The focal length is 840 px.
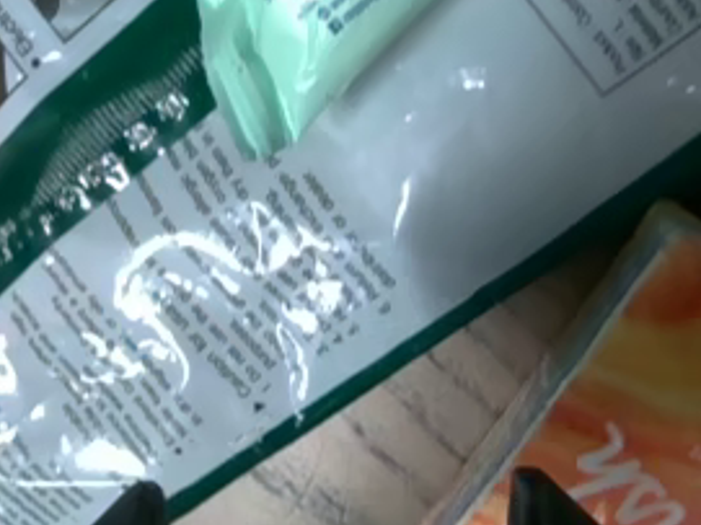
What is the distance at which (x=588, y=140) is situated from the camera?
12.4cm

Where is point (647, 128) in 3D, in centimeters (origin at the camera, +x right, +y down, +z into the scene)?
(4.3, -1.9, 12.1)

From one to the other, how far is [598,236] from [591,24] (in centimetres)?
3.2

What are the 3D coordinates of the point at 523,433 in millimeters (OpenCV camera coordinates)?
(24, 24, 120)

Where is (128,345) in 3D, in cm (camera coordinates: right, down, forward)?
(-4.1, 1.5, 15.2)

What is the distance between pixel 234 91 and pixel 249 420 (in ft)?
0.204

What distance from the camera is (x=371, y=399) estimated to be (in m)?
0.154

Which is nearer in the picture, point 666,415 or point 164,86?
point 666,415

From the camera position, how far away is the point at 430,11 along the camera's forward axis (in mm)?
123

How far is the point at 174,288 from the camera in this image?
14.6 cm

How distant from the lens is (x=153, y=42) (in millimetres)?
137

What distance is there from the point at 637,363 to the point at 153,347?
8.3 centimetres

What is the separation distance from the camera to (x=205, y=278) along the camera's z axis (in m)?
0.143

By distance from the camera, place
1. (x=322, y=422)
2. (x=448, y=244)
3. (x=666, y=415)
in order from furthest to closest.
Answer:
(x=322, y=422) → (x=448, y=244) → (x=666, y=415)

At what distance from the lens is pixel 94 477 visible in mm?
163

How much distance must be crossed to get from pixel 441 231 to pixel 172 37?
0.178 feet

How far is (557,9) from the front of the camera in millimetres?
117

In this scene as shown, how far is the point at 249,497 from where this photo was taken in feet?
0.542

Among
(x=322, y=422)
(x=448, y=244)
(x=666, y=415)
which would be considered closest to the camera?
(x=666, y=415)

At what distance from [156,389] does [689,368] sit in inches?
3.59

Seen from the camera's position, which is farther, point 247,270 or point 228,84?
point 247,270

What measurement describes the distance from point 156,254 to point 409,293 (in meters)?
0.044
